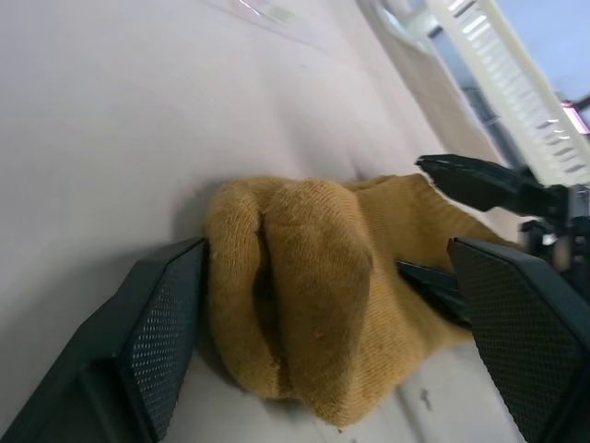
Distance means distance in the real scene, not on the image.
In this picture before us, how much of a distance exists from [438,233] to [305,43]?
15.3 cm

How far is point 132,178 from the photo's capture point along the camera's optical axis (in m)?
0.10

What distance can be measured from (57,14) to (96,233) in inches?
2.88

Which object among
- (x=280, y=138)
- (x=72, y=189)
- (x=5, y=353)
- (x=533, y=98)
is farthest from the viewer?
(x=533, y=98)

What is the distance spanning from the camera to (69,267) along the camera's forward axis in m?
0.08

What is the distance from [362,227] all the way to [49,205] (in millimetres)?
113

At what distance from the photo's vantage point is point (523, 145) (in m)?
0.35

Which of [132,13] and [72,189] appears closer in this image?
[72,189]

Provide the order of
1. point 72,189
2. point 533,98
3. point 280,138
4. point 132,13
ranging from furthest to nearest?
point 533,98, point 280,138, point 132,13, point 72,189

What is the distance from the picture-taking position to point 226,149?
0.439 ft

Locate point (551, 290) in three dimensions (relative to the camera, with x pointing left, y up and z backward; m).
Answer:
(-0.048, -0.013, -0.067)

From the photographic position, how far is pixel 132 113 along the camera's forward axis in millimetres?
111

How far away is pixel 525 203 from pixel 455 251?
0.12m

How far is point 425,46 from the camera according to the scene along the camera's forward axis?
0.47 metres

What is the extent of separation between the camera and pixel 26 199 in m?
0.08

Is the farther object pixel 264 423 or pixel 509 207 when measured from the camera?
pixel 509 207

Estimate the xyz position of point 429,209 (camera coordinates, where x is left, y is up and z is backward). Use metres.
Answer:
(-0.066, 0.007, -0.179)

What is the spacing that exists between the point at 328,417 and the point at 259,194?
6.5 cm

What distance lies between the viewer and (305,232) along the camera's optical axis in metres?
0.10

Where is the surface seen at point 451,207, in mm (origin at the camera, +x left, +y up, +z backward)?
(-76, 8, -178)

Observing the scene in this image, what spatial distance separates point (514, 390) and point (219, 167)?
0.10 m

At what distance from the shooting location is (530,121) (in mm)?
339

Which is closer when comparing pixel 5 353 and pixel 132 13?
pixel 5 353
